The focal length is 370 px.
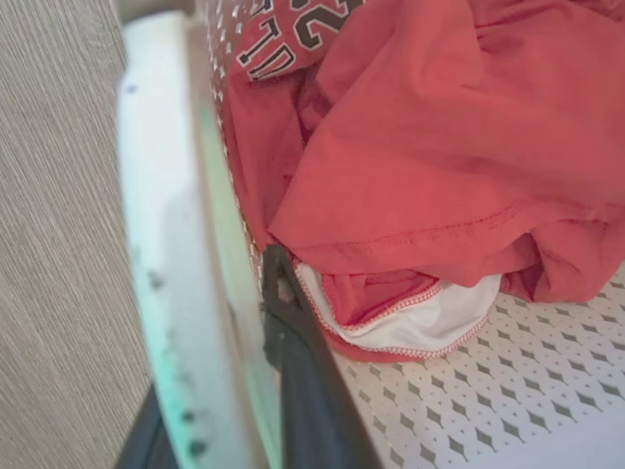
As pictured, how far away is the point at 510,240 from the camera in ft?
0.504

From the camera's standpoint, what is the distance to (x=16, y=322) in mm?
243

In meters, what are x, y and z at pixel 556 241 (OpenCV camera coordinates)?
(0.104, 0.002, 0.170)

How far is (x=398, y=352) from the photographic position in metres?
0.177

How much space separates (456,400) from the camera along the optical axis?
0.168 m

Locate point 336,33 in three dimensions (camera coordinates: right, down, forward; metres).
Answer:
(0.009, -0.076, 0.133)

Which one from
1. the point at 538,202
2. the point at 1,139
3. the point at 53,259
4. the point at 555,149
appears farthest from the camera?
the point at 53,259

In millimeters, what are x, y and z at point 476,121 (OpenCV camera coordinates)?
(51, -36, 118)

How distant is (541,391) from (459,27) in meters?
0.149

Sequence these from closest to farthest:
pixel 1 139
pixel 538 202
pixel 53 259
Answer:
pixel 538 202 → pixel 1 139 → pixel 53 259

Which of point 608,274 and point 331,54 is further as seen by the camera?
point 608,274

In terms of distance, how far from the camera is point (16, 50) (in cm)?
19.2

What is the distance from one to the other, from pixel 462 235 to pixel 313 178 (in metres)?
0.062

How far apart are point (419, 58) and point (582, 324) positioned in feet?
0.530

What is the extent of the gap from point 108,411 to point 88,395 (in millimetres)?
22

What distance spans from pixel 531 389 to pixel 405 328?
2.21 inches

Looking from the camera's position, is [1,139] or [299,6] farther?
[1,139]

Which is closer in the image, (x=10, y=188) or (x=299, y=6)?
(x=299, y=6)

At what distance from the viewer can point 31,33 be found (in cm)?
19.2

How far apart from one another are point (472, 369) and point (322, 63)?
150mm

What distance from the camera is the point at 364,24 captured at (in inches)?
4.81

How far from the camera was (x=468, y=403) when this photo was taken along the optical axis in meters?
0.168

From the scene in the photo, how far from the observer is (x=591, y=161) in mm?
136
